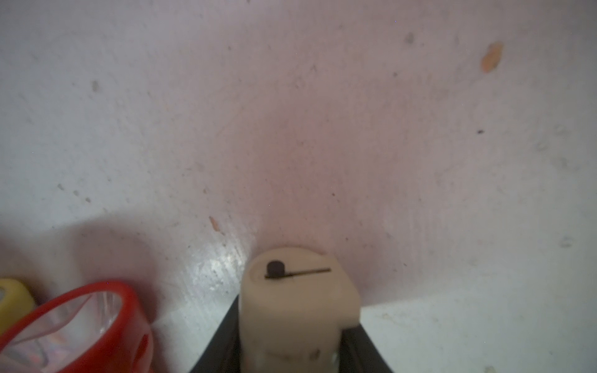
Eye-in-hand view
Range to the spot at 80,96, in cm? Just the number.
7.2
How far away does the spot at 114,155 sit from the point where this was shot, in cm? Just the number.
7.8
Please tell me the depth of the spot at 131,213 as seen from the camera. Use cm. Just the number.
8.4
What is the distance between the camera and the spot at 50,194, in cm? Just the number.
8.3
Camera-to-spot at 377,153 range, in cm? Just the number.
7.5
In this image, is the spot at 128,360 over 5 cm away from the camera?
Yep
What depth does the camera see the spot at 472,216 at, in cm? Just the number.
8.1
